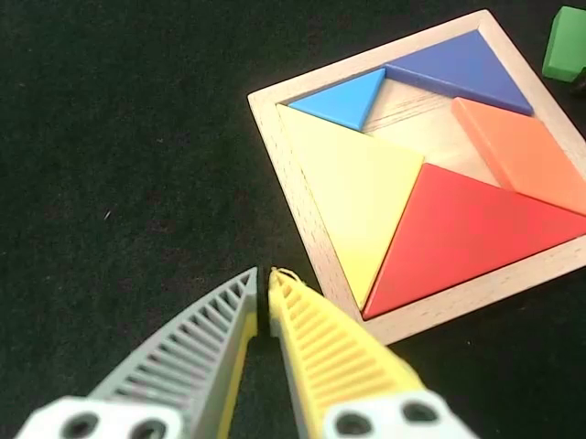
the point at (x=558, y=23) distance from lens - 19.2 cm
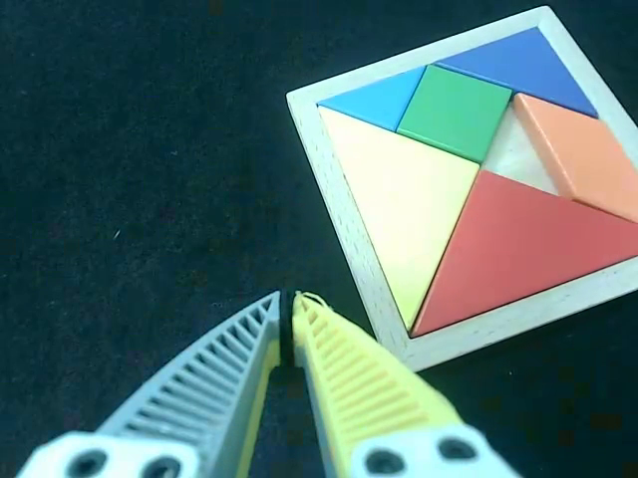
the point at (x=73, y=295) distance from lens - 17.4 cm
